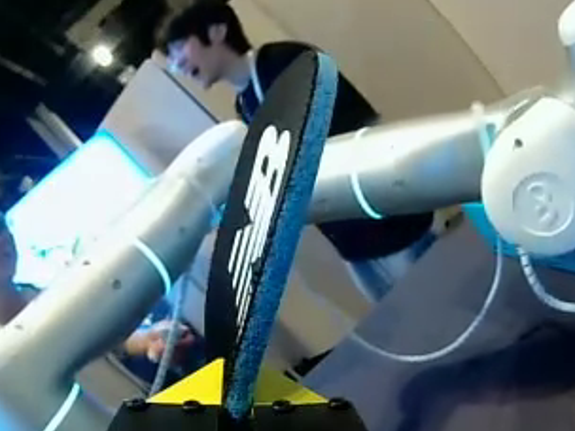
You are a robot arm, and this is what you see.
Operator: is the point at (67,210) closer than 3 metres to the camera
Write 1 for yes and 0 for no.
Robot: 1
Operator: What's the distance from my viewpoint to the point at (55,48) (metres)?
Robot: 4.054 metres
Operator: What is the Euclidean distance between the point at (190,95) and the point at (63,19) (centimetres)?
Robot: 349.2 centimetres
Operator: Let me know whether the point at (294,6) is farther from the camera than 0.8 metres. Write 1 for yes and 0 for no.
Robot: 1
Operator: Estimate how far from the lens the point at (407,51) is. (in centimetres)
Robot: 204.6 centimetres
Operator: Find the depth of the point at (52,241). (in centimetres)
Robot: 154.9 centimetres
